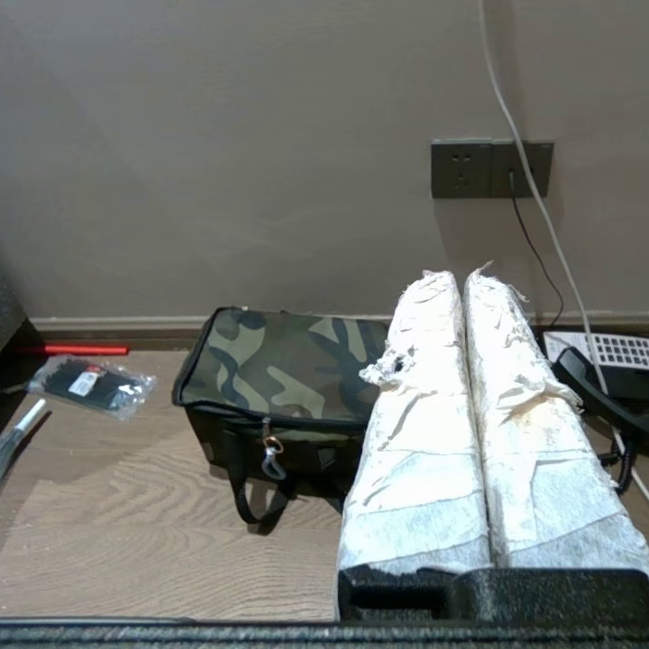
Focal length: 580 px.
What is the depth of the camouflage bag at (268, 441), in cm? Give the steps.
Physical size ≈ 31.3 cm
Edges: (257, 523), (286, 313)
Size in pixels = √((286 - 257)² + (523 - 313)²) = 212 px
Distance = focal length · physical size / size in pixels = 580 · 31.3 / 212 = 85.6 cm
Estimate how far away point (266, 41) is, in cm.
73.3
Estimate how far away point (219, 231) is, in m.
0.94
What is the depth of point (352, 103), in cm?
78.5
